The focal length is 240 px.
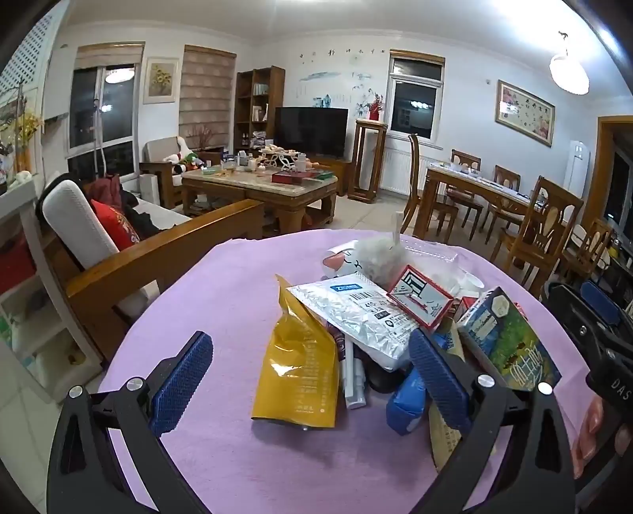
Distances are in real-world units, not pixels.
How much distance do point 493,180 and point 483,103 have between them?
1.13 metres

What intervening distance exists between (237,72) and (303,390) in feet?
15.81

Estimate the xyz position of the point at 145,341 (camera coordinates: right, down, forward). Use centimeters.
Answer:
(-16.2, 7.5, 19.0)

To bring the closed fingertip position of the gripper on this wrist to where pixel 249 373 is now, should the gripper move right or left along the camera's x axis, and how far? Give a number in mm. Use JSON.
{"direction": "left", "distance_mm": 53}

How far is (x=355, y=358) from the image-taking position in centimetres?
15.7

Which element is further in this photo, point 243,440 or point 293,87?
point 293,87

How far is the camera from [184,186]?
2145mm

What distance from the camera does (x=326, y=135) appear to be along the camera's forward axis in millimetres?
3135

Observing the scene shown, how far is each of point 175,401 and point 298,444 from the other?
10.6cm

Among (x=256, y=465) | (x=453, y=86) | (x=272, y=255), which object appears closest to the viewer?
(x=256, y=465)

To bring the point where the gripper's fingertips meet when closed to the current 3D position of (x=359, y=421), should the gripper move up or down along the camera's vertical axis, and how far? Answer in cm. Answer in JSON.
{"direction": "down", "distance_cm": 7.8}

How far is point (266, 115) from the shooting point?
344.1cm

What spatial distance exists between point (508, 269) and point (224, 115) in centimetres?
445.2

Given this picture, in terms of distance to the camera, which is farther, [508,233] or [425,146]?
[425,146]

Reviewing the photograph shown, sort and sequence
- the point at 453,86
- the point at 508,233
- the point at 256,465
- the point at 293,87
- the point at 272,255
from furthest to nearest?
the point at 293,87, the point at 453,86, the point at 508,233, the point at 272,255, the point at 256,465

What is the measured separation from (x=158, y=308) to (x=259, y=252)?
16.5 centimetres

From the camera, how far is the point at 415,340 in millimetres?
99

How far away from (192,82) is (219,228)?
3.55 m

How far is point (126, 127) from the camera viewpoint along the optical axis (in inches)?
84.68

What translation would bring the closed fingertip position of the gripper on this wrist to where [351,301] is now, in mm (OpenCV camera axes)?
(29, -8, 43)

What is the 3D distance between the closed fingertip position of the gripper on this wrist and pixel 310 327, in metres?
0.04

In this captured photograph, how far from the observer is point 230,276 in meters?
0.30

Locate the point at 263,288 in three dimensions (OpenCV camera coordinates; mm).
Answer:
(-57, 29, 286)

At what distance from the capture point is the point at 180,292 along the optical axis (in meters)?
0.27

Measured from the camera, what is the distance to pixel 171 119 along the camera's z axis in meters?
2.66

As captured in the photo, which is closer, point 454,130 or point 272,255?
point 272,255

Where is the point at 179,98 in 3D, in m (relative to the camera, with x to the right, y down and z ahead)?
(-1.952, -2.445, 2.592)
